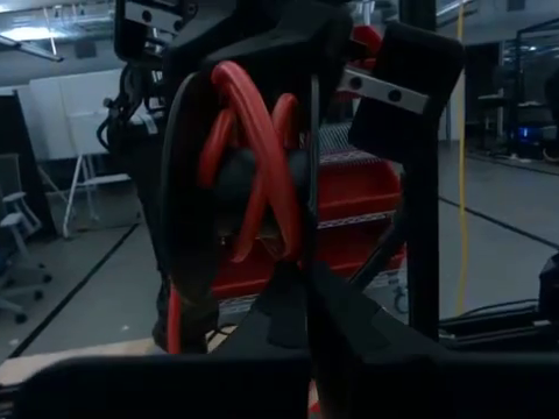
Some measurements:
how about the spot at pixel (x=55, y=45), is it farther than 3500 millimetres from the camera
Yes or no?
yes
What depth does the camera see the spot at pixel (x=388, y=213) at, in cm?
It's 197.3 centimetres away.
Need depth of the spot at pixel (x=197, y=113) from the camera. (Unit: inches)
Approximately 4.4 inches.
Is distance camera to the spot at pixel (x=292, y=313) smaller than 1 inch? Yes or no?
no
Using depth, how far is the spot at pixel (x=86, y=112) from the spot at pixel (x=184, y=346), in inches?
I'd say 187.0 inches.
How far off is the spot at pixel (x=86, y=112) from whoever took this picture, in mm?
It's about 4517 millimetres away.
